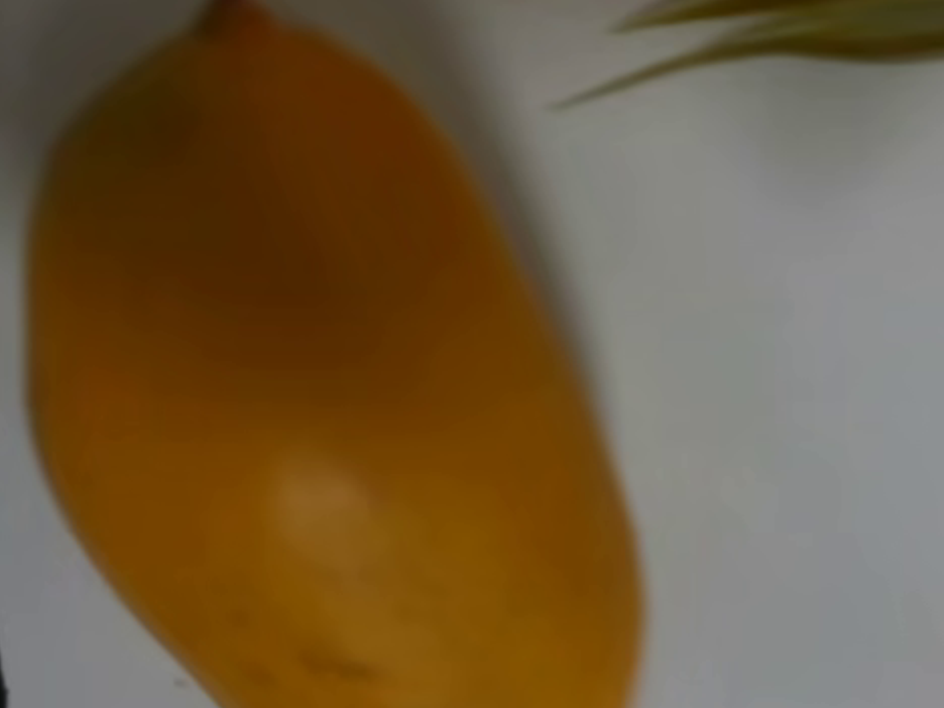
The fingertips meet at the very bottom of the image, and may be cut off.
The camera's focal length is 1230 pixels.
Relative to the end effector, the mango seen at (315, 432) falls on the left.
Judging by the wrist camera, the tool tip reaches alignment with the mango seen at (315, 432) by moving up.
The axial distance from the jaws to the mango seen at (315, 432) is 1.6 cm.
